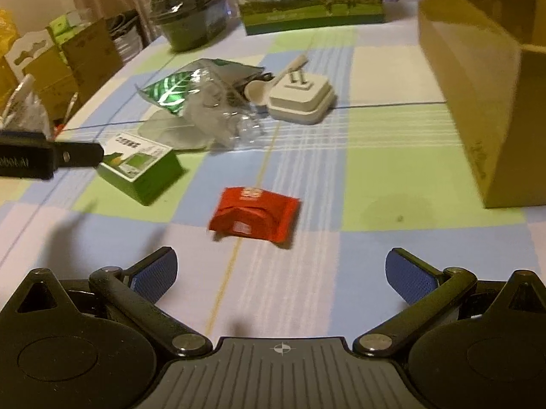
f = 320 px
- How wide is the red snack packet located at x=245, y=212 from the gripper's point of view?
A. 3.7 centimeters
B. 12.7 centimeters
C. 2.0 centimeters
D. 6.8 centimeters
- A. 3.7 centimeters
- The red snack packet located at x=245, y=212 length?
A. 2.8 centimeters
B. 5.6 centimeters
C. 11.0 centimeters
- B. 5.6 centimeters
- Tell me the distance from the camera to the red snack packet located at x=245, y=212.
A. 6.9 centimeters
B. 12.5 centimeters
C. 22.5 centimeters
D. 3.8 centimeters
- C. 22.5 centimeters
